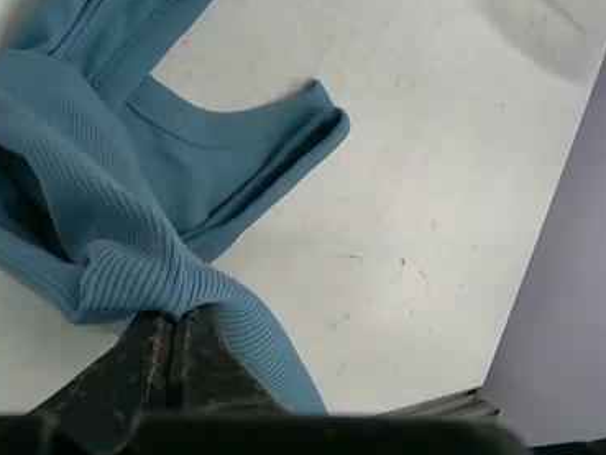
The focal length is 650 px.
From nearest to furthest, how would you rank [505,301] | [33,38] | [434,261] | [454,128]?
[33,38] → [454,128] → [434,261] → [505,301]

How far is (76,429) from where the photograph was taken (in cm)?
7.0

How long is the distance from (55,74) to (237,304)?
0.13 m

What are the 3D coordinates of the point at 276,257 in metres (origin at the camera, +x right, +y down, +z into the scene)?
(-0.018, 0.020, 0.430)

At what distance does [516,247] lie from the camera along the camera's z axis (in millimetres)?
725

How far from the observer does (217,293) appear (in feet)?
0.45

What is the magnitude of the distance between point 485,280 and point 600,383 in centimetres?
20.5

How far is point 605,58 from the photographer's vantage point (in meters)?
0.77

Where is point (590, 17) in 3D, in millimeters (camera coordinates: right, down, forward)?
(230, -170, 562)

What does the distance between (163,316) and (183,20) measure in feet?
0.72

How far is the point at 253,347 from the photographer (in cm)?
15.3

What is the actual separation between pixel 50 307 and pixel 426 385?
460 mm

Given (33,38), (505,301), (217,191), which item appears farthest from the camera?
(505,301)

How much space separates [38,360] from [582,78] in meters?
0.61

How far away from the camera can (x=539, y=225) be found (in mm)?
754

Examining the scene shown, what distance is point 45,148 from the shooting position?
0.18m

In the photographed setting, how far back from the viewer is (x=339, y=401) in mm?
556

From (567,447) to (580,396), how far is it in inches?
23.98

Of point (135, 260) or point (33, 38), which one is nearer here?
point (135, 260)

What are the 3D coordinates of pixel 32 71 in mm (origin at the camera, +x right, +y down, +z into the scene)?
(-98, -57, 223)

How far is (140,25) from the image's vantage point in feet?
0.96

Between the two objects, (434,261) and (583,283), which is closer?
(434,261)

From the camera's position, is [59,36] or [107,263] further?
[59,36]
